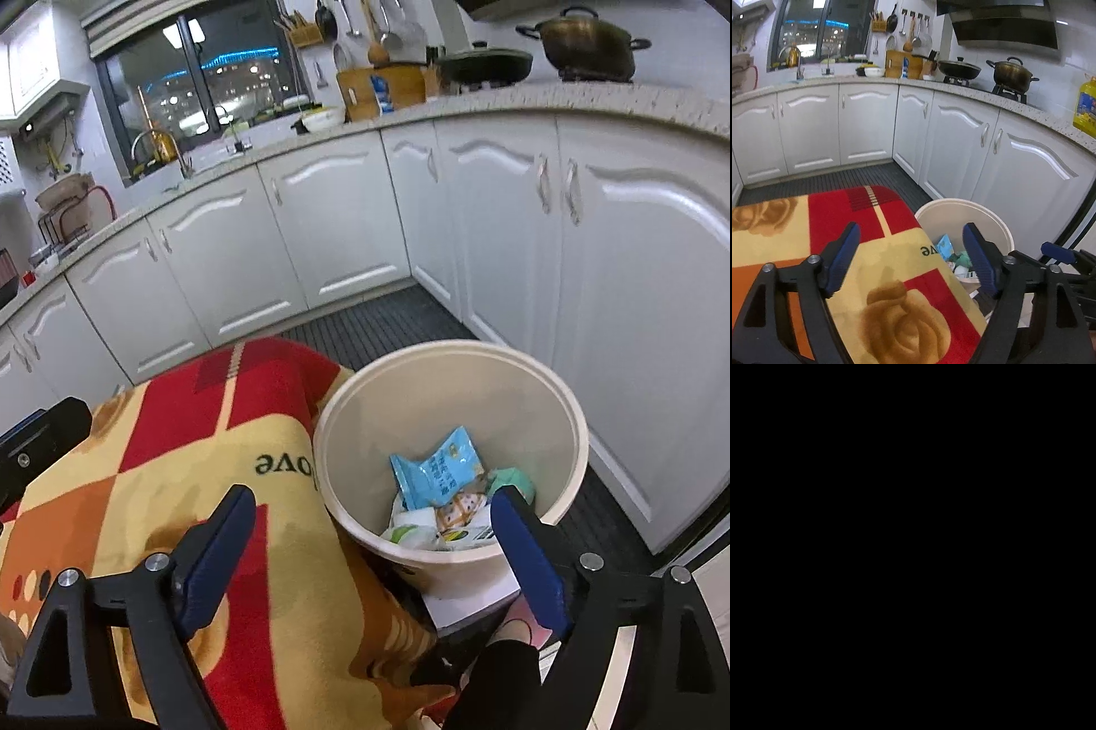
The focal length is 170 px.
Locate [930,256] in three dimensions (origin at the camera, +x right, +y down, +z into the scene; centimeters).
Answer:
(2.7, 11.4, 24.5)

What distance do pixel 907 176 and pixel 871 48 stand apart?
136.8 cm

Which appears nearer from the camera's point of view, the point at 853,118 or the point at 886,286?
the point at 886,286

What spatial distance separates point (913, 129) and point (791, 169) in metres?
0.991

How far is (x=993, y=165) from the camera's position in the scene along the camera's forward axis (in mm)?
667

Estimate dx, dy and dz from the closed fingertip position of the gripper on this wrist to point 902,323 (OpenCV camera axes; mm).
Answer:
(-10, 132, 22)

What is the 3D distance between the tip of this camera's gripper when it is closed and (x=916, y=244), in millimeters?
145

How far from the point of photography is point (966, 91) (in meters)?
0.667

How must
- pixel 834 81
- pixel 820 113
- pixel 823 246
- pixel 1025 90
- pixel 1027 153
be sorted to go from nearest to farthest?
pixel 823 246
pixel 1027 153
pixel 1025 90
pixel 834 81
pixel 820 113

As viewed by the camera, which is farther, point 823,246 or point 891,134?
point 891,134

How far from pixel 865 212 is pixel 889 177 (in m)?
1.063

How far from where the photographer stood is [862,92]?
1.096m

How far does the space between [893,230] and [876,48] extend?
1838 millimetres

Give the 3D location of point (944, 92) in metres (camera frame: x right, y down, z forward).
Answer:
(0.162, -0.472, 0.817)

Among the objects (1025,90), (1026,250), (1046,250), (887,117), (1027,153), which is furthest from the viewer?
(887,117)

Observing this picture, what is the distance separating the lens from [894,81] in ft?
3.734

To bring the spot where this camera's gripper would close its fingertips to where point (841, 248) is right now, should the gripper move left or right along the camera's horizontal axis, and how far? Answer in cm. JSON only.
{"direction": "left", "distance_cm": 3.6}

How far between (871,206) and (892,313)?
20.3cm

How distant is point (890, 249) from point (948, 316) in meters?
0.132

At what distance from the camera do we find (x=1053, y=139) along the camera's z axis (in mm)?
413

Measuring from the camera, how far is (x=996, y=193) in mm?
678

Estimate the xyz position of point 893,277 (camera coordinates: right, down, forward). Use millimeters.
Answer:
(-27, 129, 207)

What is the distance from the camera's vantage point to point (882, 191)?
1.204 ft

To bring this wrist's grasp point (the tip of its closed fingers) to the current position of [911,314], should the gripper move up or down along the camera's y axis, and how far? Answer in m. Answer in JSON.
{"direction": "down", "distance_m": 0.126}

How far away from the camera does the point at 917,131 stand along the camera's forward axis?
1.117 meters

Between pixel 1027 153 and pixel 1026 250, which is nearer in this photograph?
pixel 1027 153

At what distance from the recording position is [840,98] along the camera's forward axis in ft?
3.399
